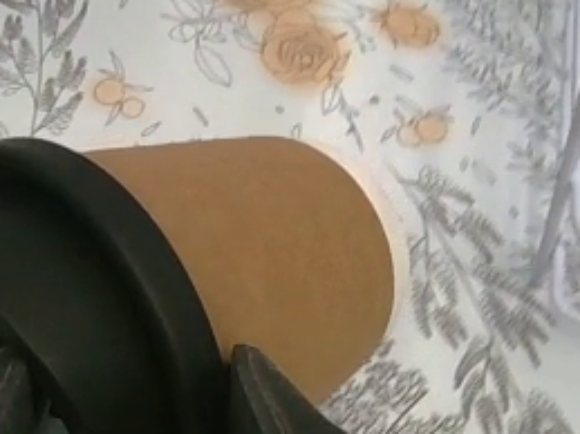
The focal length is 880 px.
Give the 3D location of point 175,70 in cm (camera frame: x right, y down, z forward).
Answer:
(-4.0, -5.0, 30.4)

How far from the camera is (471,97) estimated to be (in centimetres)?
30.3

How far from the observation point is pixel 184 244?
0.15 m

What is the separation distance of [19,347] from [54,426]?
1.6 cm

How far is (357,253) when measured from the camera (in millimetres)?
198

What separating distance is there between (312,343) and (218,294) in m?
0.03

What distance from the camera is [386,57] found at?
311mm

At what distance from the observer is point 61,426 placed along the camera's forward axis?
0.451 feet

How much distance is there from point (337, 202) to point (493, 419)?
0.08 m

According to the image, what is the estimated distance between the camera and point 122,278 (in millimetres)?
136

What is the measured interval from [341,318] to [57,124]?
0.14m

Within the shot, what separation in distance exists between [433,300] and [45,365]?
0.15m

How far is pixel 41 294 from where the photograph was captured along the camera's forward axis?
0.13m

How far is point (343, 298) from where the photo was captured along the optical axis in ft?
0.62

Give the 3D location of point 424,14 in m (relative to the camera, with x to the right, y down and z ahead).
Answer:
(0.046, -0.070, 0.322)

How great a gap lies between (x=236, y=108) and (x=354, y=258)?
11.4cm

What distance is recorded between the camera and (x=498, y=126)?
0.30m

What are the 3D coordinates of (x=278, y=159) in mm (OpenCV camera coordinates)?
(-3, -13, 201)
